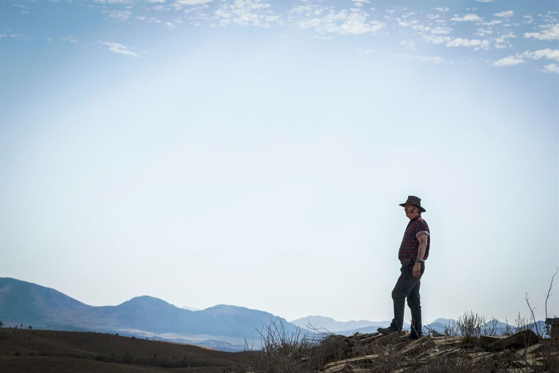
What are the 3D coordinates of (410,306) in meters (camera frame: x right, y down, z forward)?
(2.60, 2.40, 11.56)

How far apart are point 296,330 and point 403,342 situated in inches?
93.4

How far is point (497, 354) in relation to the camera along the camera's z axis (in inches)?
356

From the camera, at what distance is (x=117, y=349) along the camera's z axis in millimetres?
36438

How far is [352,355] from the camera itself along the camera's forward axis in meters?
11.5

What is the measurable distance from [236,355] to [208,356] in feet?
7.12

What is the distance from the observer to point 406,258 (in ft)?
37.6

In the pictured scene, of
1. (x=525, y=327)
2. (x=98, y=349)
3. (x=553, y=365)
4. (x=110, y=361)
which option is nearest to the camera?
(x=553, y=365)

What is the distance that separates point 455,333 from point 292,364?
11.1ft

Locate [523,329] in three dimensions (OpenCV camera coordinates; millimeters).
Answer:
(4106, 2408, 9766)

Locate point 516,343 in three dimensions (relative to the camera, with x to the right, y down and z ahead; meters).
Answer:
(3.90, 2.58, 9.55)

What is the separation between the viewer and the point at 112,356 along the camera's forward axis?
105ft

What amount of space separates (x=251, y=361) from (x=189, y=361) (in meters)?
22.1

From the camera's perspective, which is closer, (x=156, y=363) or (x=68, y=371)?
(x=68, y=371)

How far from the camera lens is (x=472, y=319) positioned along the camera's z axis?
11648 mm

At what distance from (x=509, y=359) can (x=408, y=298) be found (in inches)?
116

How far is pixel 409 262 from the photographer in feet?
37.0

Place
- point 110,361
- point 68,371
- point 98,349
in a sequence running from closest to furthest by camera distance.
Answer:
point 68,371, point 110,361, point 98,349

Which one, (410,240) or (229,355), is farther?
(229,355)

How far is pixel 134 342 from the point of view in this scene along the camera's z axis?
1553 inches

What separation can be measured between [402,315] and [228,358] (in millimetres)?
28030

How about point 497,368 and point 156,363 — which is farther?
point 156,363

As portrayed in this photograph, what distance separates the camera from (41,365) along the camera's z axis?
25406mm
